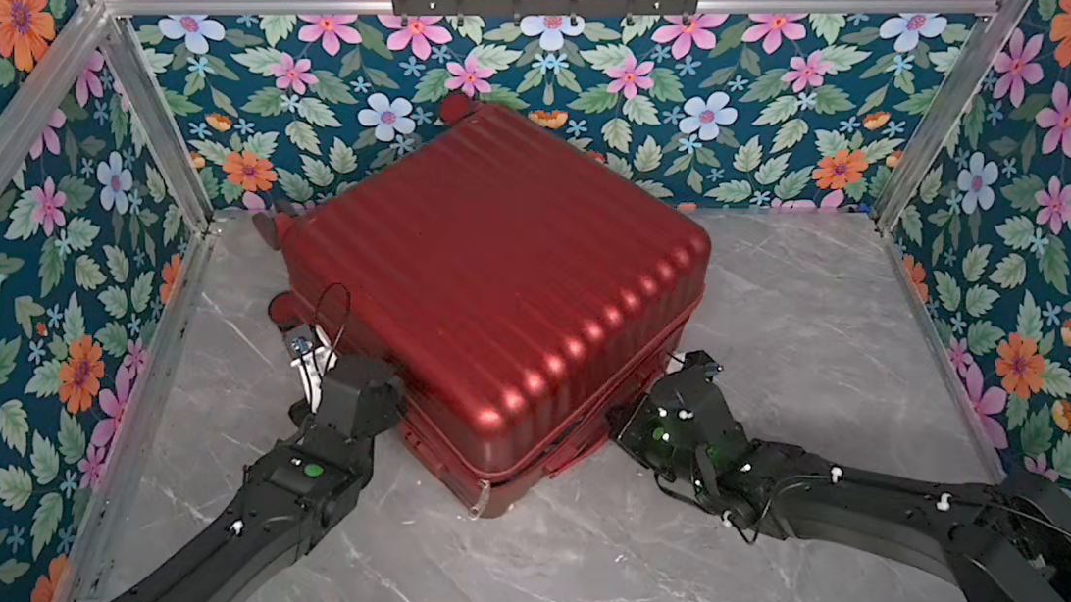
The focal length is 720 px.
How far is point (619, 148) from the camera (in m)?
1.17
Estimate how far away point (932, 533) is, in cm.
50.2
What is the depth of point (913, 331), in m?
1.08
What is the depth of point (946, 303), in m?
1.11
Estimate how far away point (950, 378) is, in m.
1.08
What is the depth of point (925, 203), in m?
1.17
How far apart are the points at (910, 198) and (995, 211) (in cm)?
19.4
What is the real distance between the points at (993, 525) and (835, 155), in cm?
79.9
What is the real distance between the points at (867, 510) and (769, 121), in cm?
72.9
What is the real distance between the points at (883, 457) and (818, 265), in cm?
33.5
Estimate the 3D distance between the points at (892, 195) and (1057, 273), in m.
0.34
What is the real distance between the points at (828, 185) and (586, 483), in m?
0.68
